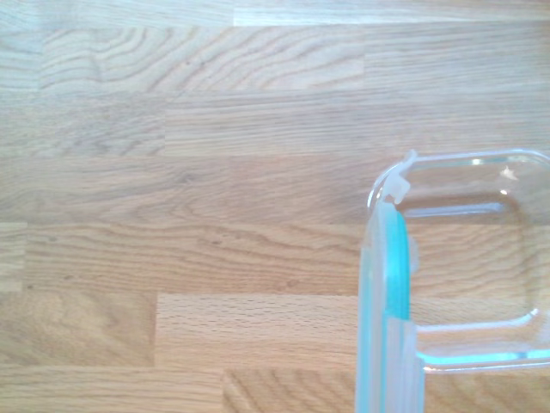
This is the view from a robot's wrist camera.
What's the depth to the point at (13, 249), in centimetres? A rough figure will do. Estimated at 38 centimetres.
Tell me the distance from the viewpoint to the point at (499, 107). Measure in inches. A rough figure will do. That's 15 inches.
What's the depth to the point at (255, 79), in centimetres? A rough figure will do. About 39 centimetres.
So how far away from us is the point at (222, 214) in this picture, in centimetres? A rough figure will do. The depth is 38 centimetres.
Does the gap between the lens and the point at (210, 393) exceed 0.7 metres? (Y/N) N
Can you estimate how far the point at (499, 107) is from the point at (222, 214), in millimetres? About 217 millimetres apart.
